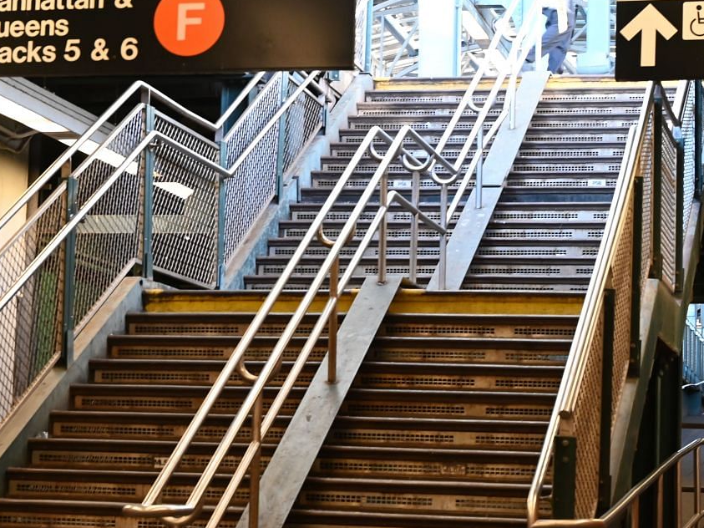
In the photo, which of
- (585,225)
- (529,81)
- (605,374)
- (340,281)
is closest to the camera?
(605,374)

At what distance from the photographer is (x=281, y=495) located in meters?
8.63

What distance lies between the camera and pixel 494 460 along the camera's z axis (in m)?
9.01

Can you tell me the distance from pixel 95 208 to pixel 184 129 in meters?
1.88

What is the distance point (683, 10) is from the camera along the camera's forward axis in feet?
23.6

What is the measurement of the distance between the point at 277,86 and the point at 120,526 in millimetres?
6468

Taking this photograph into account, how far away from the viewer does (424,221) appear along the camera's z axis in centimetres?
1201

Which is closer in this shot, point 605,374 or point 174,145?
point 605,374

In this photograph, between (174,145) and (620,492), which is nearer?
(620,492)

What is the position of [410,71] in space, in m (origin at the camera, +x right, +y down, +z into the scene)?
(1.16, -3.83, 33.48)

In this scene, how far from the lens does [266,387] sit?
9.86m

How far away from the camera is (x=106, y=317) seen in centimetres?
1072

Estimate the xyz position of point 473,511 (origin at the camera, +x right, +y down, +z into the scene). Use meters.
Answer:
(0.62, 1.27, 8.69)

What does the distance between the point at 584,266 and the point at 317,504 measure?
15.1ft

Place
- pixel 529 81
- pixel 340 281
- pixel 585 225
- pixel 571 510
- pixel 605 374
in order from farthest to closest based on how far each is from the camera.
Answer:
pixel 529 81, pixel 585 225, pixel 340 281, pixel 605 374, pixel 571 510

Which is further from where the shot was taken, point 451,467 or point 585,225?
point 585,225

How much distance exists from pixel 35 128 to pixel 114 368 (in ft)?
11.5

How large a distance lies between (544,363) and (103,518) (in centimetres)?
276

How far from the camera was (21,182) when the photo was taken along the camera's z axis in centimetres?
1516

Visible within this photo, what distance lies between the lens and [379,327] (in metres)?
10.3

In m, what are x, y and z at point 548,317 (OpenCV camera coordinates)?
(1.17, 0.32, 10.10)

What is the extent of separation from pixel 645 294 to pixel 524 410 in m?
1.39

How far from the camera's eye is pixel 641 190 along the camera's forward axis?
32.7 feet
